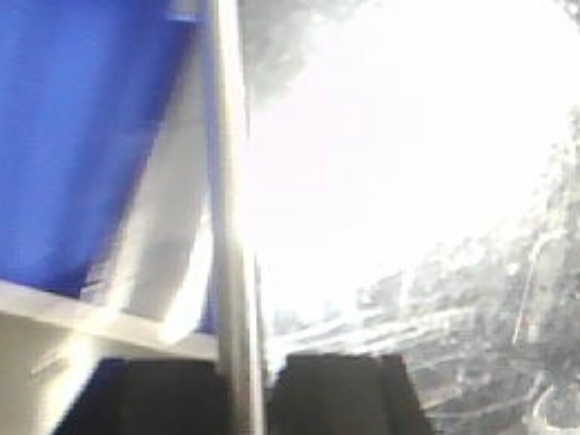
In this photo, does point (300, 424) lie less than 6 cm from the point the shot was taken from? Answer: no
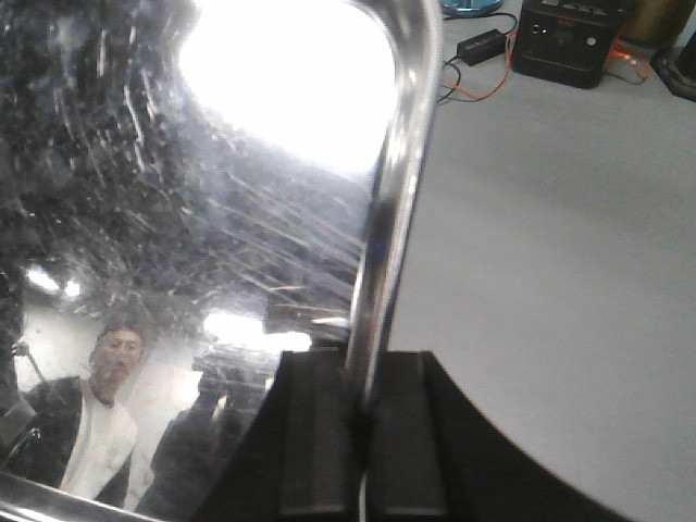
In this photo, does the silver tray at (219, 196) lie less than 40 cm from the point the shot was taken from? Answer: yes
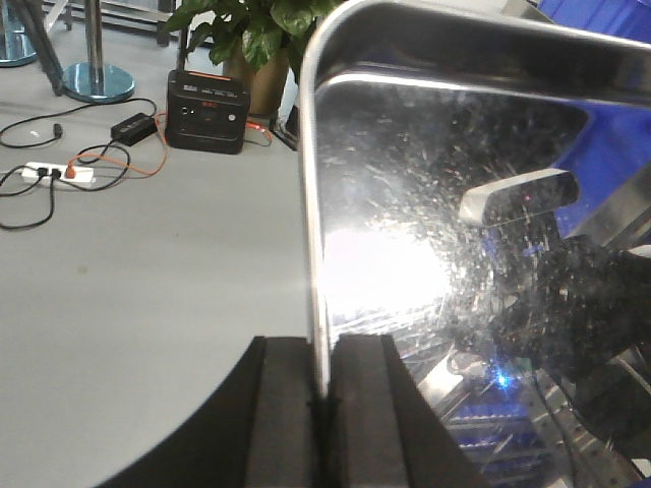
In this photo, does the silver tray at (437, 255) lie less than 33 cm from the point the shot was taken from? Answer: yes
